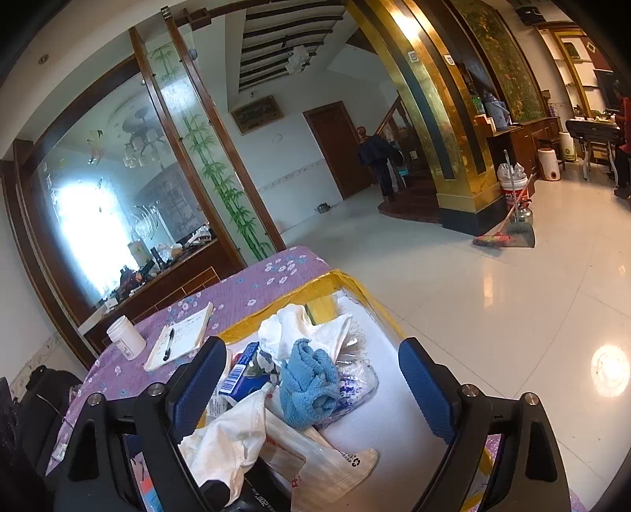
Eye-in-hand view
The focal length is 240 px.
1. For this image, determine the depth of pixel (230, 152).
116.9 centimetres
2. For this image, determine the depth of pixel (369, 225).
294.9 centimetres
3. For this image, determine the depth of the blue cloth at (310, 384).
15.0 centimetres
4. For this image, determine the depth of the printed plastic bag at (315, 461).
11.4 centimetres
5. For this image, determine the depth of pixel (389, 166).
298.9 centimetres
